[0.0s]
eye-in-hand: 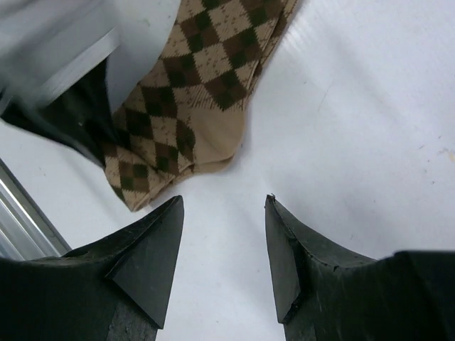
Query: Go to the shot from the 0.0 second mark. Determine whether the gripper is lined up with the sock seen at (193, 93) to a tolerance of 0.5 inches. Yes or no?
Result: no
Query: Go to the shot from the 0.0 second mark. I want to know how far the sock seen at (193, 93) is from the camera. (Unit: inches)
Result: 8.7
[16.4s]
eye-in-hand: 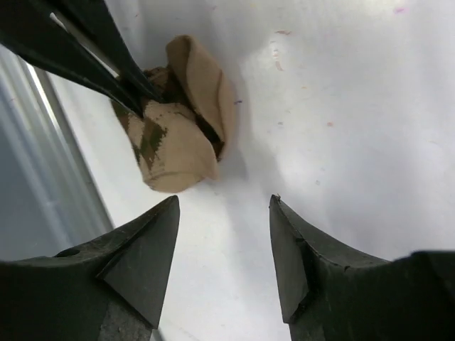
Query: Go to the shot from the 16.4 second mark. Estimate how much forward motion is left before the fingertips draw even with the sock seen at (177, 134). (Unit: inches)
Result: 1.3
